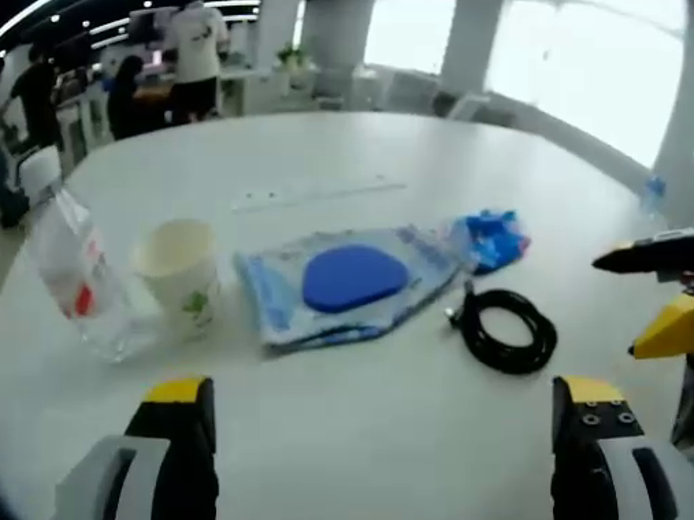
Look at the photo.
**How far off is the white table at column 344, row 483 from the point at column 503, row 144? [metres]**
1.170 metres.

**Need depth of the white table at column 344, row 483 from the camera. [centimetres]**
14.6 centimetres.

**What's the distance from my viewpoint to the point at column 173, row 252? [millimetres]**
197 millimetres.

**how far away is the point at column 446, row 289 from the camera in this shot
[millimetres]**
295 millimetres.

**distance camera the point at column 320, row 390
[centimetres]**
20.0 centimetres.

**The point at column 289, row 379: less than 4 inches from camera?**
No.

